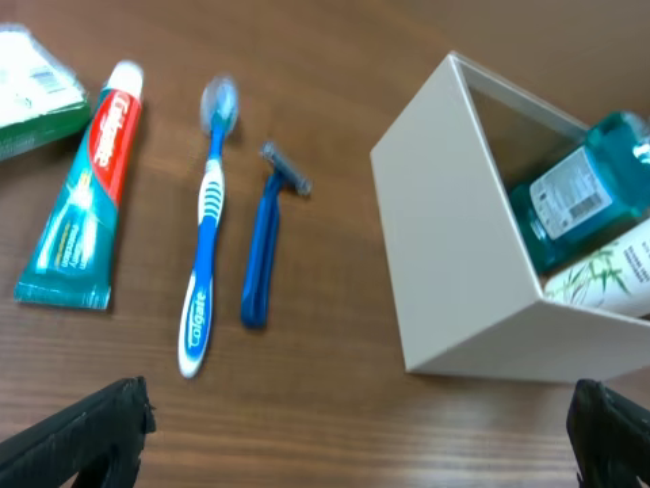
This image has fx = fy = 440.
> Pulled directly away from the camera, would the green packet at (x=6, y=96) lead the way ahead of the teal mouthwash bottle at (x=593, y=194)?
No.
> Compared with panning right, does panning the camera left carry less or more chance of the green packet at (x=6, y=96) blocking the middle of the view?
More.
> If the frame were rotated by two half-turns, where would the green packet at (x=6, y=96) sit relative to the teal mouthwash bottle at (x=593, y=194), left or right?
Left.
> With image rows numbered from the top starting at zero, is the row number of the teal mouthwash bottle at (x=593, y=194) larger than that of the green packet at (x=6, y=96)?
Yes.
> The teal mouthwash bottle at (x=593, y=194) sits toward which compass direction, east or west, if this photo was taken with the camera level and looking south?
West.
